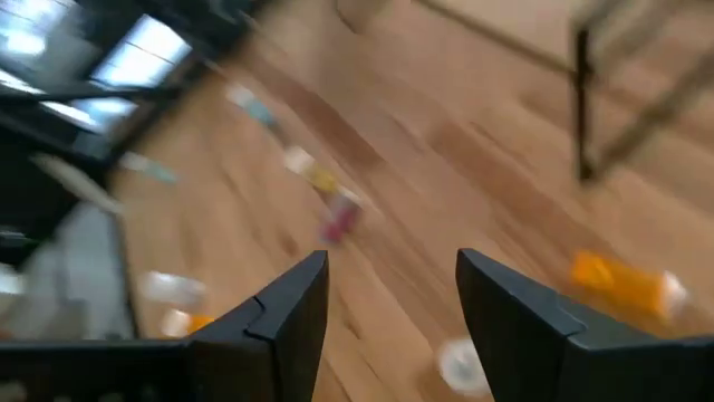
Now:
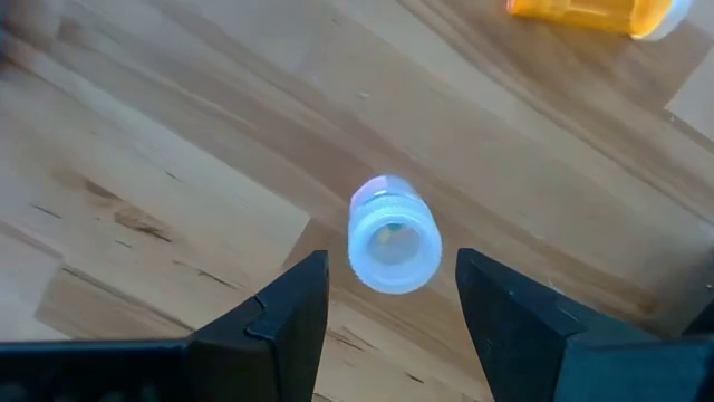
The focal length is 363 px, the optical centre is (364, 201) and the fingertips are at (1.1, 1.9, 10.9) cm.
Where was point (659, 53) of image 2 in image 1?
[675, 324]
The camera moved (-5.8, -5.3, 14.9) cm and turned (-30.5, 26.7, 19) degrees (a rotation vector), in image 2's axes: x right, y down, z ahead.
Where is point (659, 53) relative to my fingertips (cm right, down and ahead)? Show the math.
In image 1: (675, 324)
Lens distortion: small
With the camera's turn undone = (675, 324) rotated by (30.5, -26.7, -19) degrees = (446, 58)
Disparity in x = 446 - 659 = -213 px
Pixels from centre = 446 - 364 = 82 px
Depth = (focal length × move right - pixels from centre × move ahead) / disparity = (363 × (-5.8) - 82 × 14.9) / (-213) = (-2105.4 - 1221.8) / (-213) = -3327.2 / (-213) = 15.6 cm
Right of the camera ≈ 12.8 cm
Down from the camera ≈ -6.5 cm
From the fingertips = (right, down, depth) - fingertips = (12.8, -6.5, 15.6) - (1.1, 1.9, 10.9) = (11.7, -8.4, 4.7) cm
Would closing now pinch that exact spot? no
